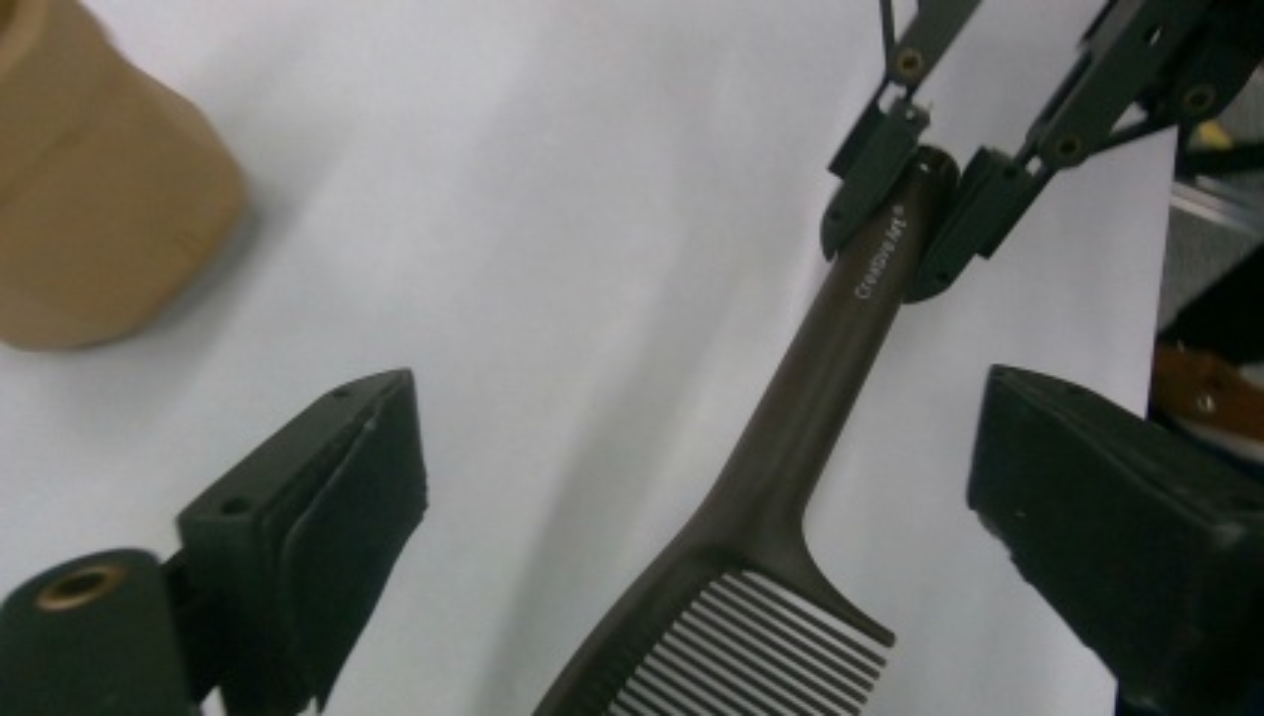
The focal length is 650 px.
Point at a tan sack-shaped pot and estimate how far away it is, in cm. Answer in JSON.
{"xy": [120, 177], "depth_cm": 15.5}
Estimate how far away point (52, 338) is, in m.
0.170
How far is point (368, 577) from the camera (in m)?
0.079
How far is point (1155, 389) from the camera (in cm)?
39.6
